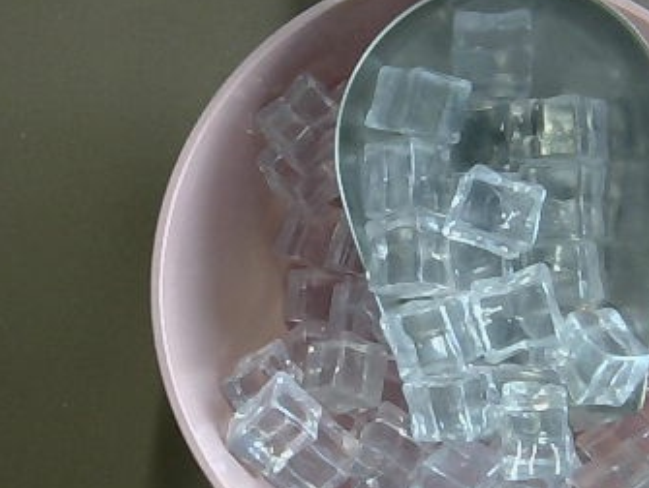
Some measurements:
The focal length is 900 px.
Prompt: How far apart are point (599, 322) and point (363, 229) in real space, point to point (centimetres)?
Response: Roughly 7.9 centimeters

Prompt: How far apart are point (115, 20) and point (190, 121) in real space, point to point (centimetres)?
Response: Roughly 5.2 centimeters

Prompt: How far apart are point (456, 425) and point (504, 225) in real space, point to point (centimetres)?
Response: Roughly 6.3 centimeters

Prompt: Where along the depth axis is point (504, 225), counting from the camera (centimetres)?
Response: Roughly 27.6 centimeters

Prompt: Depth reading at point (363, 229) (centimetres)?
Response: Roughly 28.0 centimeters

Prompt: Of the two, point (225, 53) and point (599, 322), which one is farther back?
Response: Point (225, 53)

